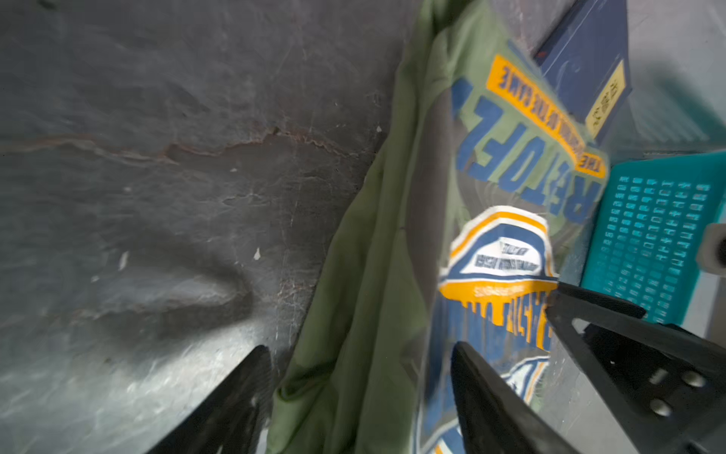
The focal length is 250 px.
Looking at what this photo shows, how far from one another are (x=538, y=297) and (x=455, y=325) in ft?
0.259

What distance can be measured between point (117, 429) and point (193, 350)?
0.100 feet

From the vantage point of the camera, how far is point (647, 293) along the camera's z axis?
0.327 metres

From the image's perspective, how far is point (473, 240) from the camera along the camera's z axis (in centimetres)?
10.9

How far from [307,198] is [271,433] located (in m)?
0.091

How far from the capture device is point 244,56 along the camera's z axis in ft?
0.280

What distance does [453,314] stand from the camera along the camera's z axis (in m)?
0.107

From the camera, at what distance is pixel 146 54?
72mm

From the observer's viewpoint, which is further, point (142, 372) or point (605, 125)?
point (605, 125)

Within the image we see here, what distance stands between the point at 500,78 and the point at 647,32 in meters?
0.383

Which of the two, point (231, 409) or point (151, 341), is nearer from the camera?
point (231, 409)

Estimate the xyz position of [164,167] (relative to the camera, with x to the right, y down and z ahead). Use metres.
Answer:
(-0.062, -0.015, 0.080)

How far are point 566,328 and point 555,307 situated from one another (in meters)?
0.012

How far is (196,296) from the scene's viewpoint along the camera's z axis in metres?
0.092

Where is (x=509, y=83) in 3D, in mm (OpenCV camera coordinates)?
(53, -45, 91)

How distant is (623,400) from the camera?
0.434ft

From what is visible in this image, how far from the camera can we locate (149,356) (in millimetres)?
88

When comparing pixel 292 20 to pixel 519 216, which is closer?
pixel 292 20

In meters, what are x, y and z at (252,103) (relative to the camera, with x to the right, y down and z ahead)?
(-0.039, -0.038, 0.090)

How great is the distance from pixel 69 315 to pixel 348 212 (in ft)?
0.315

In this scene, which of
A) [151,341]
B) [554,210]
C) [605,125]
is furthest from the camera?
[605,125]

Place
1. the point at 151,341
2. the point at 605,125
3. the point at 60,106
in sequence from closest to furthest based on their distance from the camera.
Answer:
the point at 60,106
the point at 151,341
the point at 605,125

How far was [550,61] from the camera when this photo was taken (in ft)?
0.587
